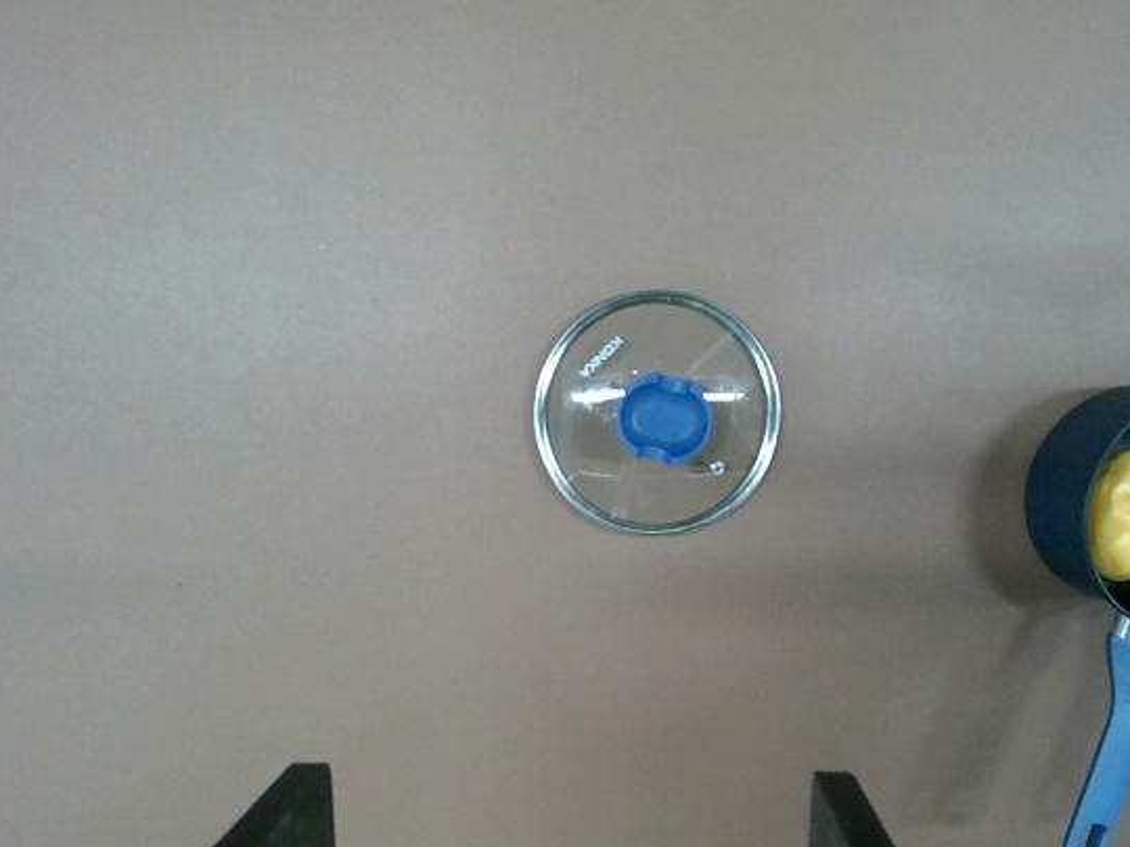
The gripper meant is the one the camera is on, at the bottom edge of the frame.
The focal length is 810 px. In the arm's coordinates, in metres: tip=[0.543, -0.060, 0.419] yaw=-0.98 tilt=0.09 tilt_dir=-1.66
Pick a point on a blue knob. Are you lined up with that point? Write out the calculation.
Blue knob: at (666, 417)
Going straight down, the gripper lands at: (570, 515)
Gap right in the image ≈ 0.064 m
Gap up in the image ≈ 0.070 m
Image right, in the arm's axes = (cos(yaw), sin(yaw)) = (cos(-0.98), sin(-0.98)) = (0.557, -0.830)
Image up, in the arm's axes = (-sin(yaw), cos(yaw)) = (0.830, 0.557)
Move = gap right × image right + gap up × image up = 0.064 × (0.557, -0.830) + 0.070 × (0.830, 0.557) = (0.094, -0.014) m
Target = tip + move = (0.543, -0.060) + (0.094, -0.014) = (0.637, -0.074) m
Length of the move = √(0.094² + (-0.014)²) = 0.095 m
Lined up (within 0.02 m)? 0.095 ≥ 0.02, so no
